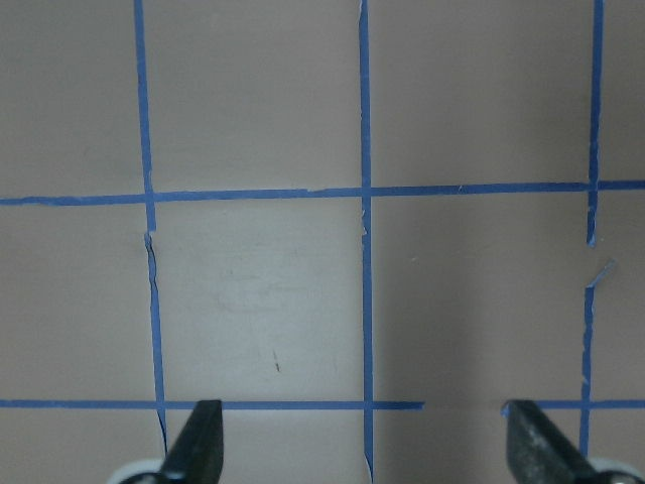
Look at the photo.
The point at [77, 372] appears at a camera distance of 54.5 cm.
The estimated depth of the point at [243, 63] from the camera is 50.4 cm.
The distance separating the point at [243, 63] and the point at [376, 422] is roughly 42.6 cm.
The estimated distance from the point at [362, 298] to the point at [563, 413] is 26.0 cm.
The straight-line distance between the point at [465, 419] and the point at [77, 372] is 45.1 cm.
